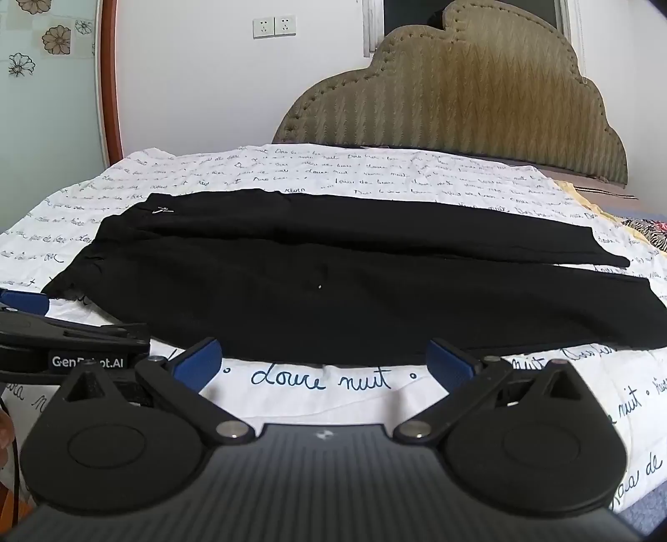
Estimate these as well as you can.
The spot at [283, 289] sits 275 mm from the camera.
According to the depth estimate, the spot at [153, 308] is 236 mm from the camera.
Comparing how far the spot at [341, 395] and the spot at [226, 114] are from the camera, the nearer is the spot at [341, 395].
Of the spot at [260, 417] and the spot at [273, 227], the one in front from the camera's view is the spot at [260, 417].
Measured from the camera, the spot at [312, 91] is 1047 mm away.
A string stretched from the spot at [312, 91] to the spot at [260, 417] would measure 1175 mm.
